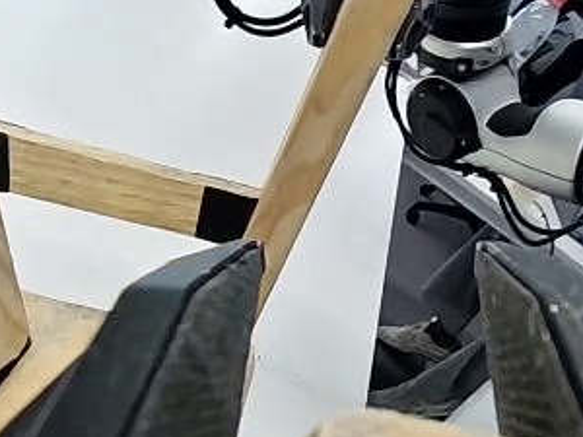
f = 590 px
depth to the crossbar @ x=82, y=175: 0.221 m
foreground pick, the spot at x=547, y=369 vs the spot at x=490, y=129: the spot at x=547, y=369
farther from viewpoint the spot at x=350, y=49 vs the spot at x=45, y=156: the spot at x=45, y=156
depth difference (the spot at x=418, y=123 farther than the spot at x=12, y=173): 0.207 m
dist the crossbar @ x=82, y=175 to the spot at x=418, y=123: 0.274 m
